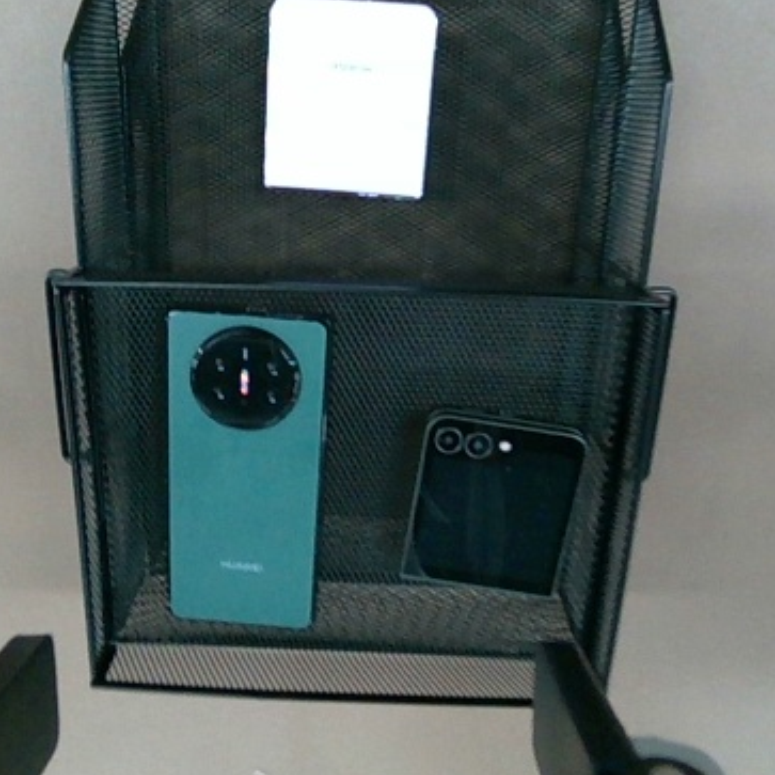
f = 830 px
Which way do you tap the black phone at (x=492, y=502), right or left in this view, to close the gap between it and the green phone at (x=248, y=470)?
left
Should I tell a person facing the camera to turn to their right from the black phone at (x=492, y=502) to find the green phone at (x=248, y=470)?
yes
